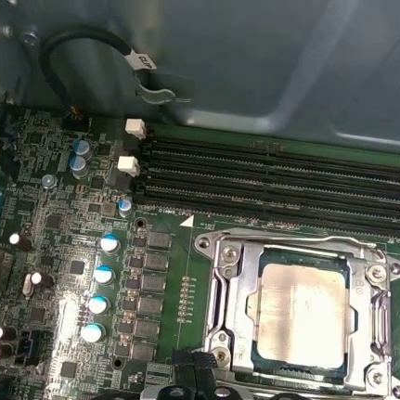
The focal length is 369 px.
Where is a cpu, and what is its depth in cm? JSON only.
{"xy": [303, 313], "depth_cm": 16.6}
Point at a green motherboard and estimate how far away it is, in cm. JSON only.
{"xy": [60, 251], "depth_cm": 18.1}
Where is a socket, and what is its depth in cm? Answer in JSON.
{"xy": [227, 269], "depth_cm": 17.5}
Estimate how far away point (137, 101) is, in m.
0.188
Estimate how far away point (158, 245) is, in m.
0.175
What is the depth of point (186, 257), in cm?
18.0
